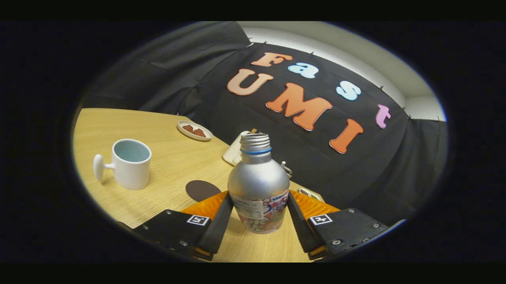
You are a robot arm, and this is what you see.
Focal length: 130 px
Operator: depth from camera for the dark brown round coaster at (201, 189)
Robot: 11.0 in
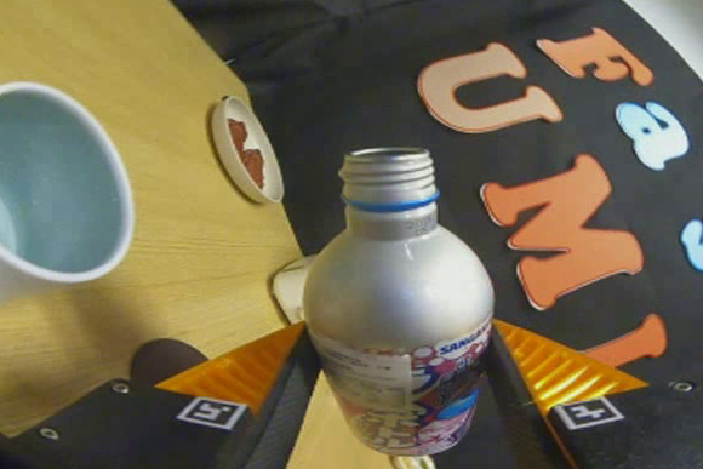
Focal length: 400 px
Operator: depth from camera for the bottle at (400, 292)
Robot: 4.2 in
